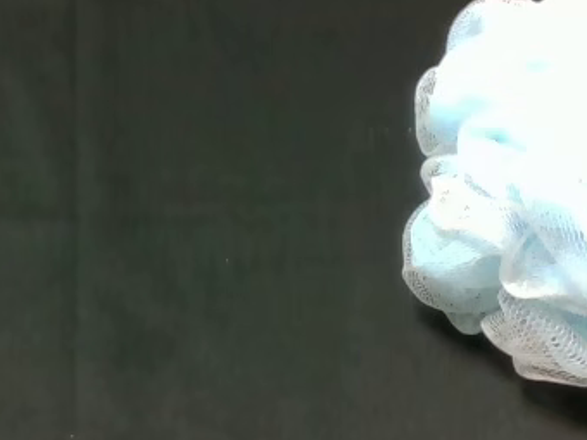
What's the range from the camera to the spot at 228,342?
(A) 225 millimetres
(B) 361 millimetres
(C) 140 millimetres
B
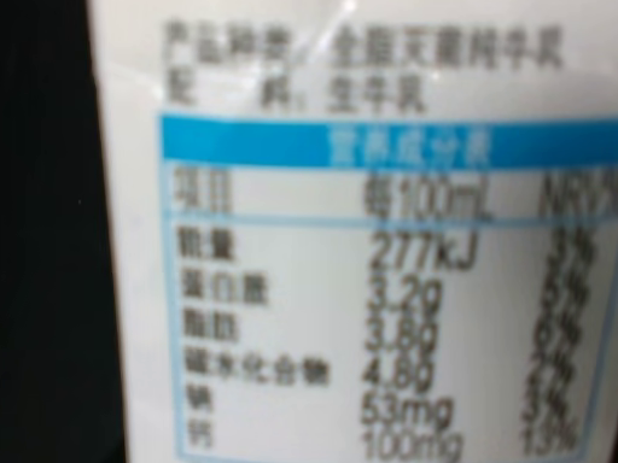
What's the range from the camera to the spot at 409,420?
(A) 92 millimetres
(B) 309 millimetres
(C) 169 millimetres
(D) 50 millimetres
D
